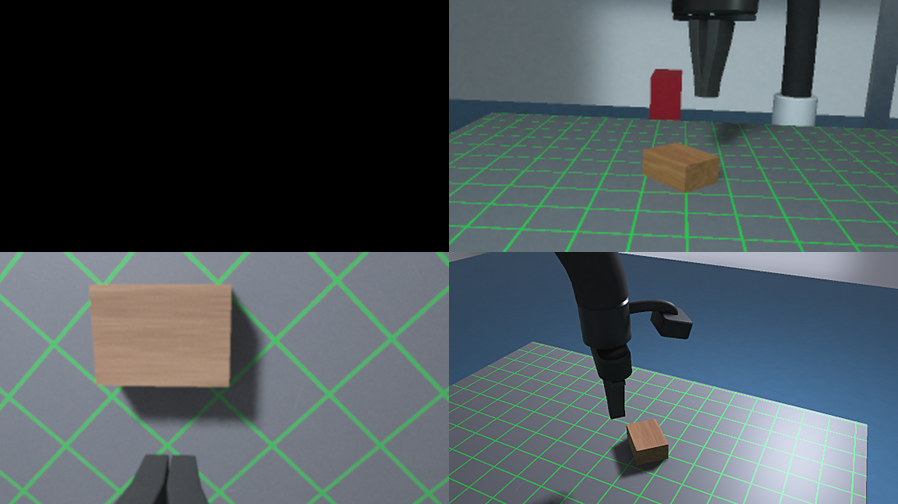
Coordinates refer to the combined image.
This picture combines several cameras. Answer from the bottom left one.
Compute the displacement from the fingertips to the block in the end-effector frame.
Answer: left by 0.3 in; up by 1.7 in; forward by 2.3 in
